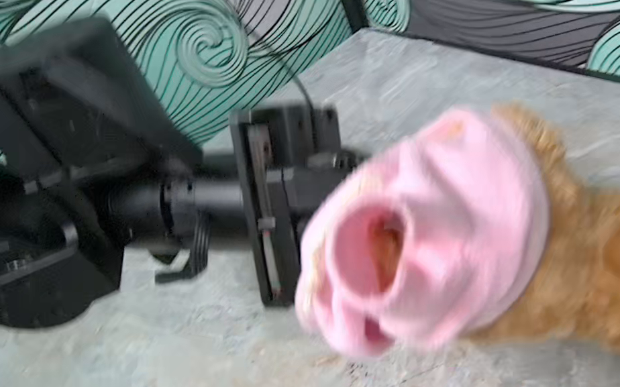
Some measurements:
What depth does the camera see the surface at (237, 231) at?
(A) 25.0 cm
(B) 12.2 cm
(C) 6.0 cm
A
What depth does the camera see the surface at (437, 11) at?
(A) 70.6 cm
(B) 103.5 cm
(C) 32.8 cm
(D) 48.1 cm
A
What depth does the camera see the surface at (489, 15) at?
(A) 38.3 cm
(B) 62.5 cm
(C) 23.5 cm
(D) 14.4 cm
B
